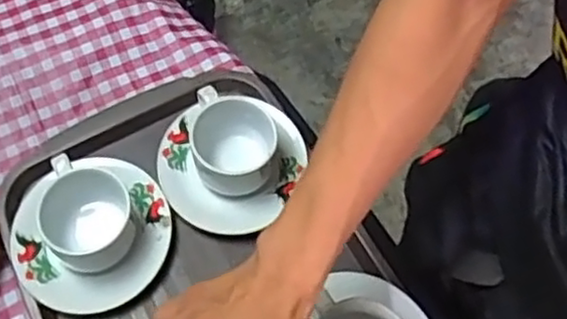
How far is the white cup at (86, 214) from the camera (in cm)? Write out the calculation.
Opposite edges: (86, 167), (86, 273)
True size ≈ 10.0 cm
Size in pixels = 273 - 167 = 106 px
Focal length ≈ 670 px
Depth = focal length · true size / size in pixels = 670 · 10.0 / 106 = 63.2 cm
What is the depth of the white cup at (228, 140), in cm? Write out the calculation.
Opposite edges: (233, 95), (233, 198)
True size ≈ 10.2 cm
Size in pixels = 198 - 95 = 103 px
Depth = focal length · true size / size in pixels = 670 · 10.2 / 103 = 66.3 cm
